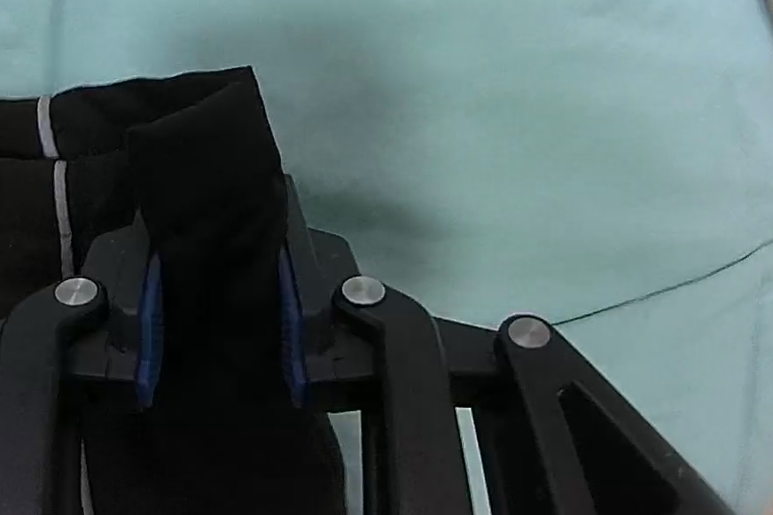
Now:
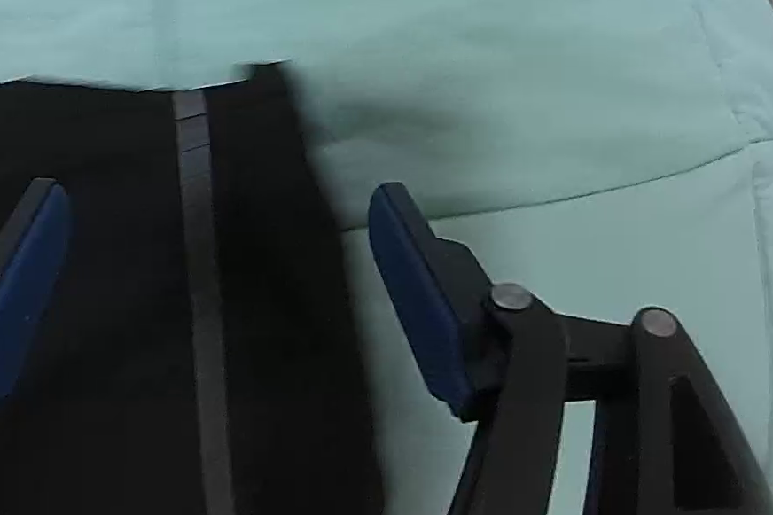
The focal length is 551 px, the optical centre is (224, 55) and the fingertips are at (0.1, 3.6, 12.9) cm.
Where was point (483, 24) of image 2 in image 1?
[496, 88]
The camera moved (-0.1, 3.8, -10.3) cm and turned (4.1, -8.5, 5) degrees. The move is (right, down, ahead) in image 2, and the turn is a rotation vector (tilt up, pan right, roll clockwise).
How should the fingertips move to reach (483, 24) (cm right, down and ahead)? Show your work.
Match in image 1: (496, 88)
Lens distortion: large, but it has little effect on this depth
With the camera's turn undone = (496, 88) rotated by (-4.1, 8.5, -5) degrees = (612, 103)
Disparity in x = 612 − 483 = 129 px
Pixels from centre = 612 − 224 = 388 px
Depth = (focal length × move right − pixels from centre × move ahead) ÷ disparity = (551 × (-0.1) − 388 × (-10.3)) ÷ 129 = (-55.1 − (-3996.4)) ÷ 129 = 3941.3 ÷ 129 = 30.6 cm
Right of the camera ≈ 15.7 cm
Down from the camera ≈ -1.9 cm
From the fingertips = (right, down, depth) − fingertips = (15.7, -1.9, 30.6) − (0.1, 3.6, 12.9) = (15.6, -5.5, 17.7) cm
Would closing now pinch that exact spot? no
